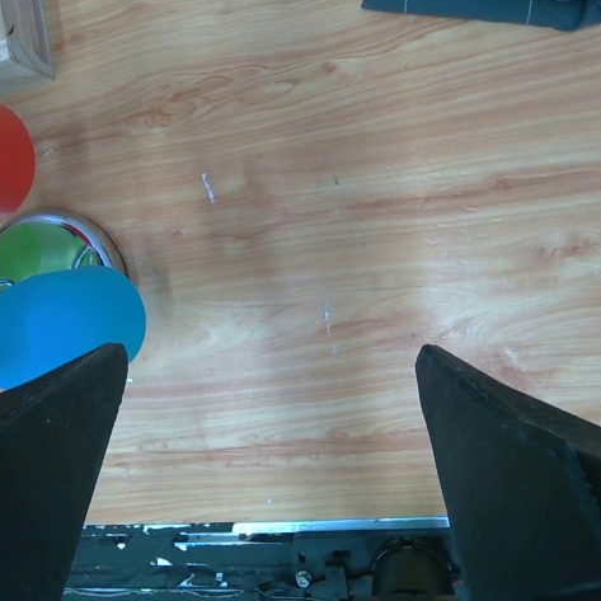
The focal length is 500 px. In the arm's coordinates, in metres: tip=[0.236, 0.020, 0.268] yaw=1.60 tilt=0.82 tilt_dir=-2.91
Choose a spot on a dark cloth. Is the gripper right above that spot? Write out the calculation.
Dark cloth: at (567, 10)
Where the gripper would land: (350, 295)
Gap right in the picture ≈ 0.150 m
Gap up in the picture ≈ 0.202 m
Picture right, in the arm's axes = (cos(yaw), sin(yaw)) = (cos(1.60), sin(1.60)) = (-0.029, 1.000)
Picture up, in the arm's axes = (-sin(yaw), cos(yaw)) = (-1.000, -0.029)
Move = gap right × picture right + gap up × picture up = 0.150 × (-0.029, 1.000) + 0.202 × (-1.000, -0.029) = (-0.206, 0.144) m
Target = tip + move = (0.236, 0.020) + (-0.206, 0.144) = (0.030, 0.164) m
Distance to move = √((-0.206)² + 0.144²) = 0.251 m
Lined up (within 0.02 m)? 0.251 ≥ 0.02, so no
